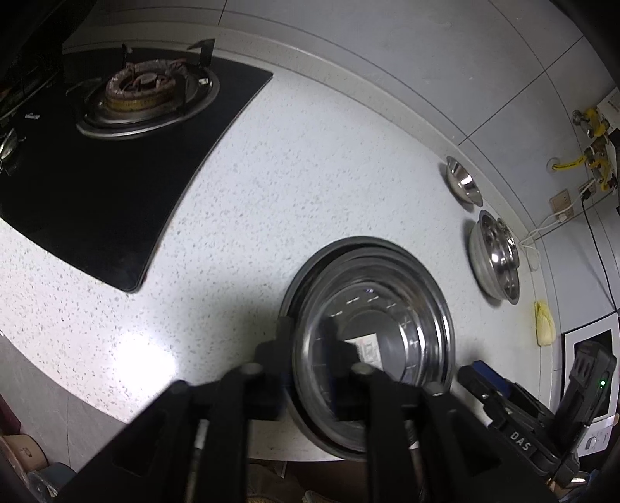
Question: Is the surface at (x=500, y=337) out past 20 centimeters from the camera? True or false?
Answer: True

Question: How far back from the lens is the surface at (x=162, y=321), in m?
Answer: 0.142

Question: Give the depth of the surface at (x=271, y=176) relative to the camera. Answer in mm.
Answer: 229

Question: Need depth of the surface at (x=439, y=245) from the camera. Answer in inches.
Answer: 12.1

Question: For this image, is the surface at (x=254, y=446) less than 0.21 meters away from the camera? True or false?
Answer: True

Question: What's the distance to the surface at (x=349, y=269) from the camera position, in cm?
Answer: 19.6

